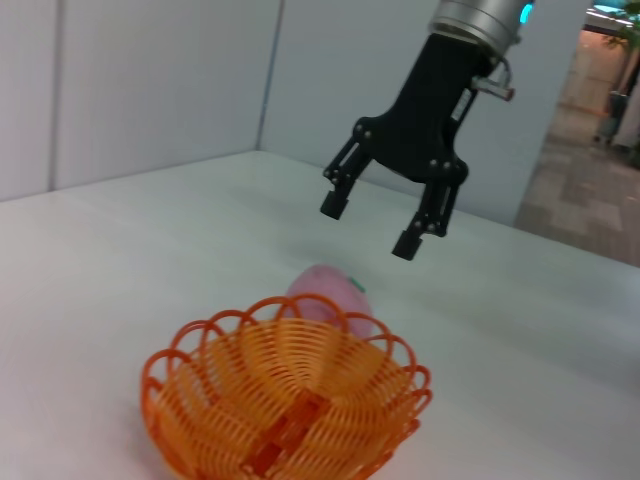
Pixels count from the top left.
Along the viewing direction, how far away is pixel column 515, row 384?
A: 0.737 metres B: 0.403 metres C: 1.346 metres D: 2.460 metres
B
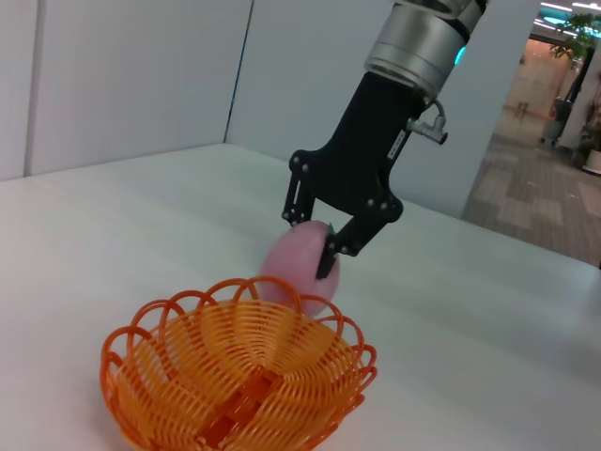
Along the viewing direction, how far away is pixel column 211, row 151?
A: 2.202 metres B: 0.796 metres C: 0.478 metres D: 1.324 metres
B
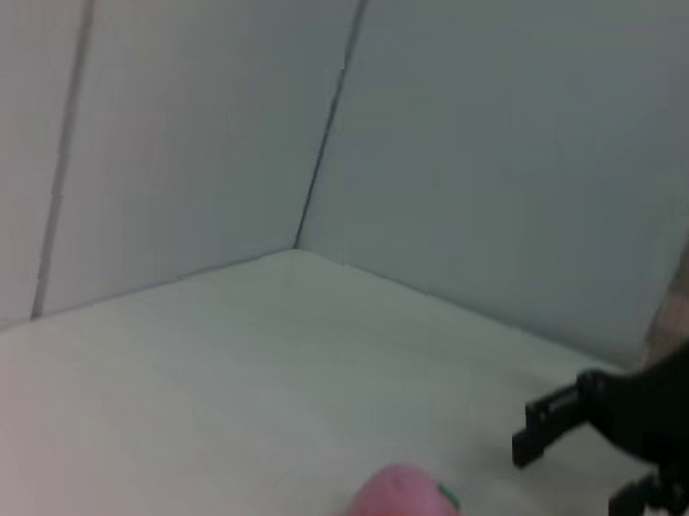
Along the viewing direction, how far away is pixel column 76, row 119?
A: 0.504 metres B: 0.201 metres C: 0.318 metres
A
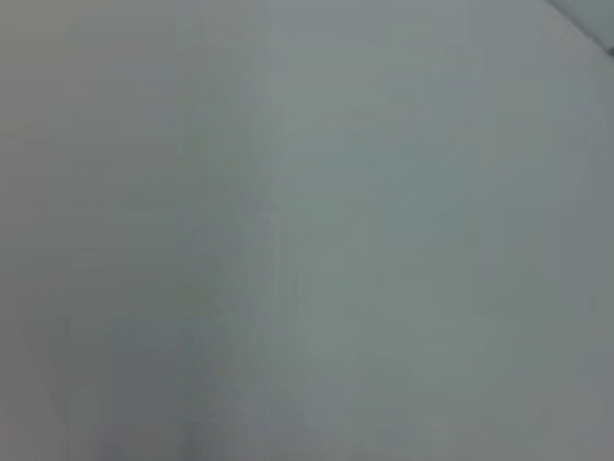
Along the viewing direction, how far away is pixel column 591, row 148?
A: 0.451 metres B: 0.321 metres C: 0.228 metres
A
